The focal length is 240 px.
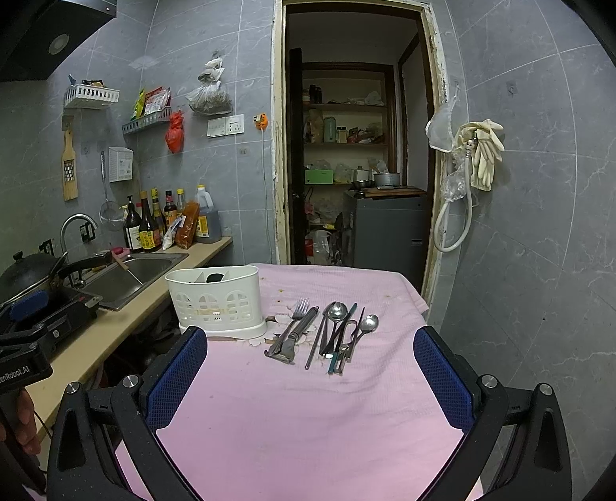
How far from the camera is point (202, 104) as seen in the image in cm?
80.2

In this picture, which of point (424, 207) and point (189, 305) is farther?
point (424, 207)

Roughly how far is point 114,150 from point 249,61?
71.7 cm

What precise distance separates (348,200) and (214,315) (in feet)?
4.383

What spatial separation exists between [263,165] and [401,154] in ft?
4.880

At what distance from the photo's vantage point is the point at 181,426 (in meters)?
0.238

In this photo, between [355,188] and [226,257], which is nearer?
[226,257]

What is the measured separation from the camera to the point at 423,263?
1132 millimetres

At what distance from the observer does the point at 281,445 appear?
23.1cm

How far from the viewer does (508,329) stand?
22.38 inches

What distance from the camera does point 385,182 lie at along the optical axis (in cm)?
156.6

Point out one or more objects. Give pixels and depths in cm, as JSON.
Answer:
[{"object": "fork", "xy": [299, 310], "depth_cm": 53.2}, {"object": "peeler", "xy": [293, 336], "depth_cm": 44.4}, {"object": "caddy", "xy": [216, 301], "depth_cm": 40.6}, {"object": "small spoon", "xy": [368, 324], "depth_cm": 45.8}, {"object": "big spoon", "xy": [337, 312], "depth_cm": 50.1}]

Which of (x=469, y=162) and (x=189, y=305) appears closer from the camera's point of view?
(x=189, y=305)

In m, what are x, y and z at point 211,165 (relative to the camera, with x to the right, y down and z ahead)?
(-0.428, -0.381, 0.977)

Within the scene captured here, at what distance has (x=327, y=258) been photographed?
2.018 m

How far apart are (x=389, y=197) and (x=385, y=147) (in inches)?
40.78

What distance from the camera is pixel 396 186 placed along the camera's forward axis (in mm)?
1497

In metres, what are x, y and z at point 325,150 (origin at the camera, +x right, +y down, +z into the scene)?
(0.168, -0.956, 2.173)
